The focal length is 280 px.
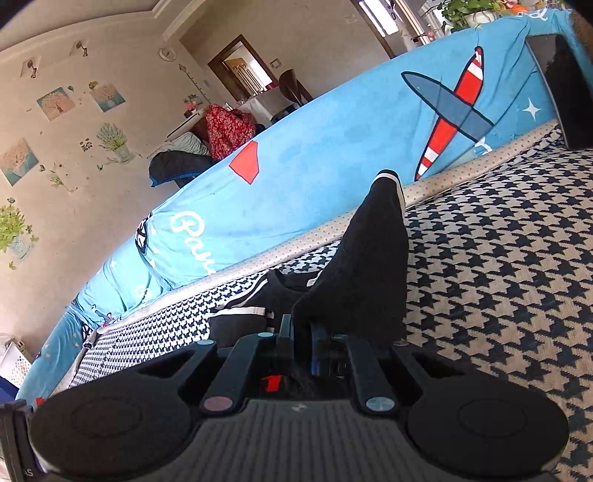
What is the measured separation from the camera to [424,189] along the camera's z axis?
1.014ft

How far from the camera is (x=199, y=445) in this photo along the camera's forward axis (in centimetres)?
4.2

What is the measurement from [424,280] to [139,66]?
345.8cm

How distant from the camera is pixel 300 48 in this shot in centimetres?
326.0

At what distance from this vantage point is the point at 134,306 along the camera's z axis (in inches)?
27.60

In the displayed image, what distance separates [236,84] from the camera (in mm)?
3901

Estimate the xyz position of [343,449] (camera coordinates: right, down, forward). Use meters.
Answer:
(0.009, 0.037, 0.043)

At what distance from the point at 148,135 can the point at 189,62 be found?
1.54 metres

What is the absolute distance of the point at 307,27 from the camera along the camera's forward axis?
3.00 meters

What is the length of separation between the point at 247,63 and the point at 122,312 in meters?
4.53

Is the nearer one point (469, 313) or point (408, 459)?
point (408, 459)

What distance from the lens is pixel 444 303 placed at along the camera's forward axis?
0.653ft

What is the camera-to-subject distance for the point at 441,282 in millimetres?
214

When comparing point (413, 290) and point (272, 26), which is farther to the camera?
point (272, 26)

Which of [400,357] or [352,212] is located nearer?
[400,357]

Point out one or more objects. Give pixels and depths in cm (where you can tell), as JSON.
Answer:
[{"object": "open doorway", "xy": [244, 74], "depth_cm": 386.8}, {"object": "wall", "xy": [92, 55]}, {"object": "houndstooth seat cover", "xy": [500, 296], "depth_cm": 16.7}, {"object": "chair", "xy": [292, 85], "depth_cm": 215.8}, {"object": "bright blue blanket", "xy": [315, 148], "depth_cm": 36.1}]

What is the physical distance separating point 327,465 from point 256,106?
2362 mm

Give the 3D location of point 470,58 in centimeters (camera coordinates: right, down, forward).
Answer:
(22.0, -25.4, 23.1)
